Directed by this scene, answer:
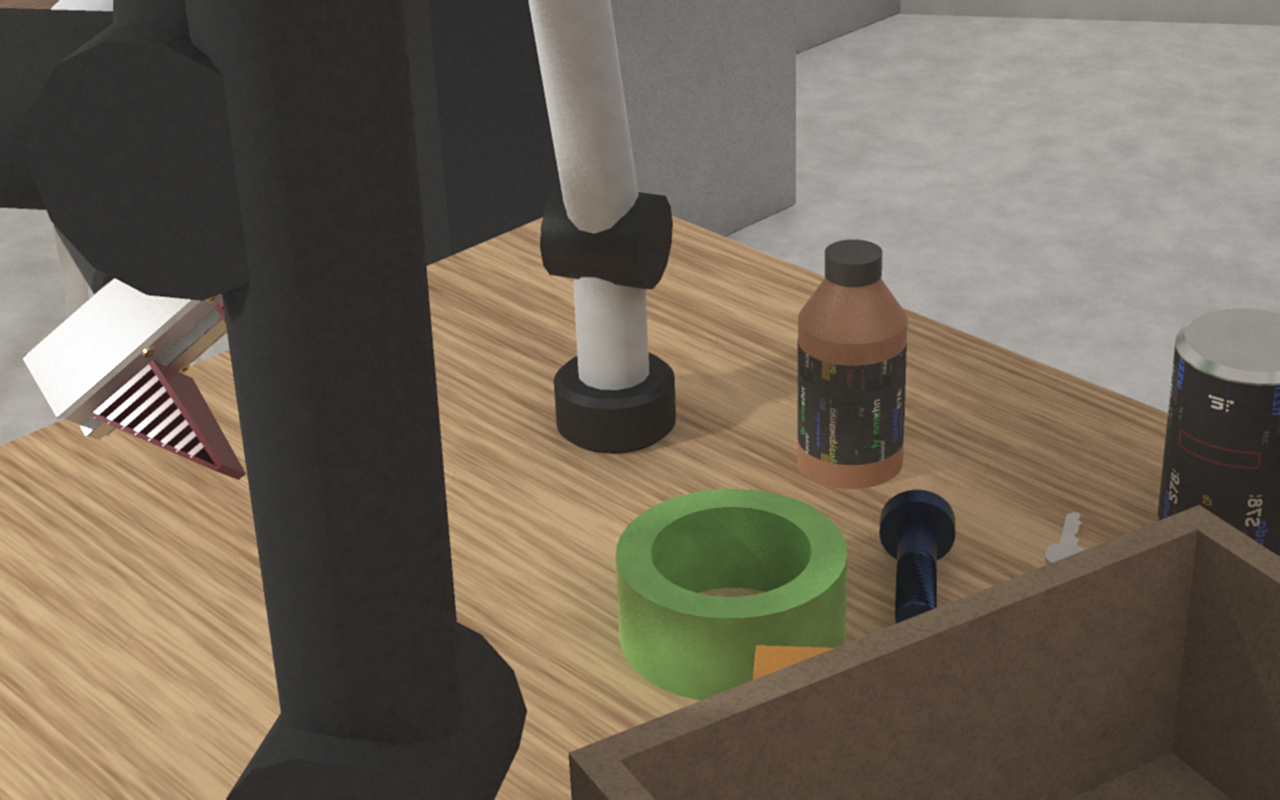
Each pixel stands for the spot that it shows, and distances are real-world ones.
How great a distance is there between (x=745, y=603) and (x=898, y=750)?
5.73 inches

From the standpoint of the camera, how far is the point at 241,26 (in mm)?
563

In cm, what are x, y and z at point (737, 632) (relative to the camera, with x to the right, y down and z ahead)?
(4.4, 10.5, 93.9)

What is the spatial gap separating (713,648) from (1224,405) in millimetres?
275

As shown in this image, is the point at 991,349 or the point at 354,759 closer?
the point at 354,759

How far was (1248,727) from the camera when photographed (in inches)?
33.92

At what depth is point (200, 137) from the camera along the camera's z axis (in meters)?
0.584

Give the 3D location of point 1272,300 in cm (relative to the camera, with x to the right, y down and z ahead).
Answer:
(79.5, -12.5, 261.3)

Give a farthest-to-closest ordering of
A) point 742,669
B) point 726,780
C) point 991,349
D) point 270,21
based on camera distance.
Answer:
point 991,349, point 742,669, point 726,780, point 270,21

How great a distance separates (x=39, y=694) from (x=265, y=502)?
39.0 centimetres

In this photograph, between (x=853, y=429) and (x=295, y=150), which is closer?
(x=295, y=150)

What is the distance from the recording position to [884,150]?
10.076ft

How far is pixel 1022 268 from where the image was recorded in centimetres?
271.7

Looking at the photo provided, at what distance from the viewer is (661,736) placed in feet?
2.466

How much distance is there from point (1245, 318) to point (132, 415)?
54.6 centimetres

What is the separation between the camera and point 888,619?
101.1 cm

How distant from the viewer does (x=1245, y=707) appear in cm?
86.0
